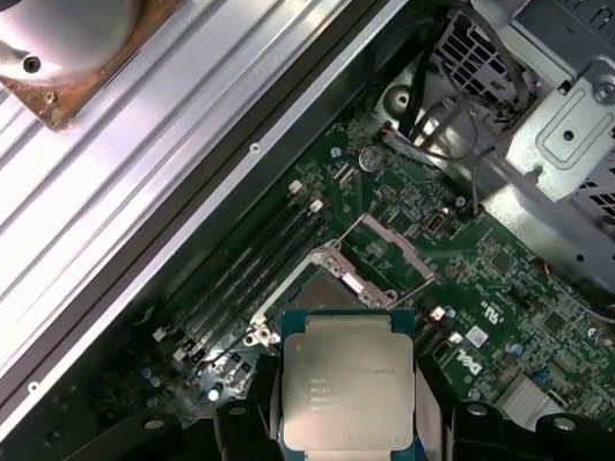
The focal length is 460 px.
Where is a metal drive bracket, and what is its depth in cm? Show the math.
Pixel: (570, 133)
Edges: (545, 100), (606, 154)
Apparent size = sqrt((606 - 545)^2 + (154 - 100)^2) = 81 px
Physical size: about 4.8 cm
Distance = focal length * physical size / apparent size = 460 * 4.8 / 81 = 27.3 cm
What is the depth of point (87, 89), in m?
0.36
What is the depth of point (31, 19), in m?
0.29
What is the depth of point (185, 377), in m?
0.33
